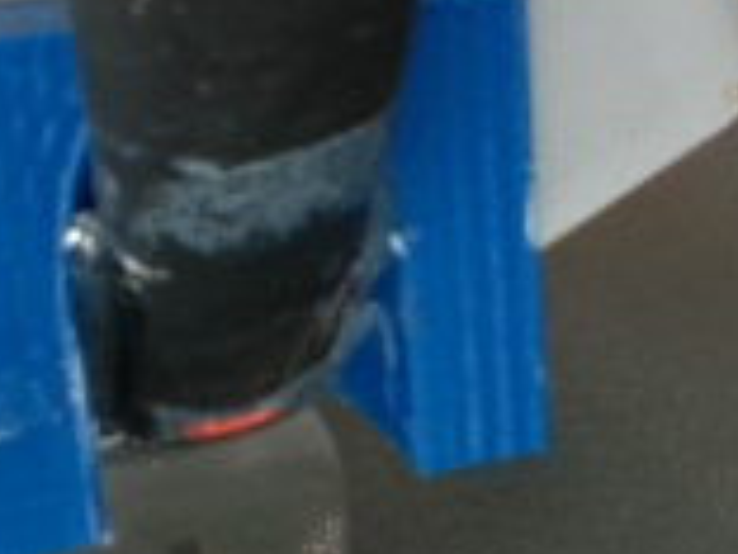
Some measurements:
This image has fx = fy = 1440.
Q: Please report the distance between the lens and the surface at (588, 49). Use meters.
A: 0.163 m.
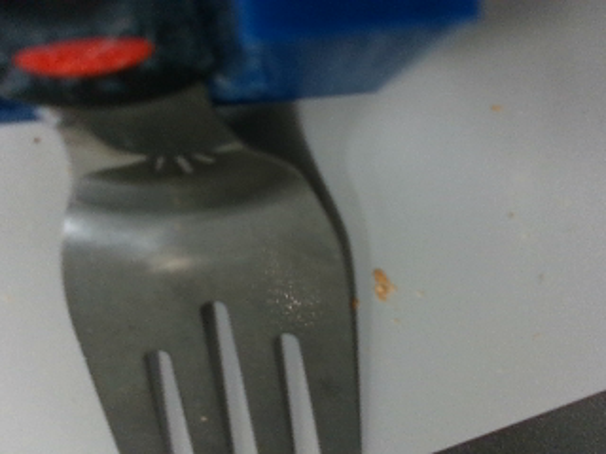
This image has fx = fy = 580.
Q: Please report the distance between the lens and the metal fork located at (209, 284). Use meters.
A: 0.083 m.
